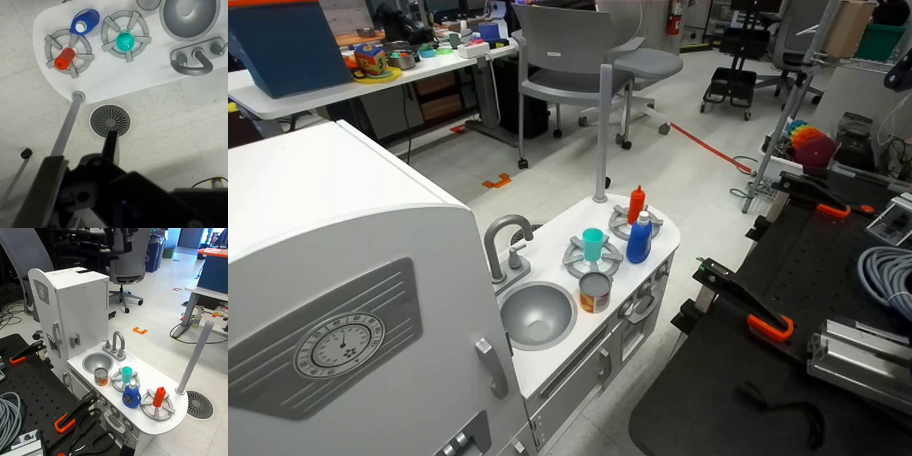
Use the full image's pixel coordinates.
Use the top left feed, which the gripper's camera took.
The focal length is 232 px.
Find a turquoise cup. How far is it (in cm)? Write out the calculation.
Position in the image: (125, 41)
Opposite edges: (120, 32), (129, 50)
Apparent size = √((129 - 120)² + (50 - 32)²) = 20 px
Physical size ≈ 5.0 cm
Distance = focal length × physical size / apparent size = 232 × 5.0 / 20 = 58.0 cm
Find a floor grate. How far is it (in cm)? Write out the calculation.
Position in the image: (110, 120)
Opposite edges: (89, 121), (130, 120)
Apparent size = √((130 - 89)² + (121 - 120)²) = 41 px
Physical size ≈ 22.5 cm
Distance = focal length × physical size / apparent size = 232 × 22.5 / 41 = 127.3 cm
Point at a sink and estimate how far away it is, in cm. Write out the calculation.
Position in the image: (196, 26)
Opposite edges: (160, 20), (216, 20)
Apparent size = 216 - 160 = 56 px
Physical size ≈ 15.2 cm
Distance = focal length × physical size / apparent size = 232 × 15.2 / 56 = 63.0 cm
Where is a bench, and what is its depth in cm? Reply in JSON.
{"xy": [138, 74], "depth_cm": 70.4}
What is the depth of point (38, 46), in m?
0.66
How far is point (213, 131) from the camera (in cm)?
136.4
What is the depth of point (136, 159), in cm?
144.3
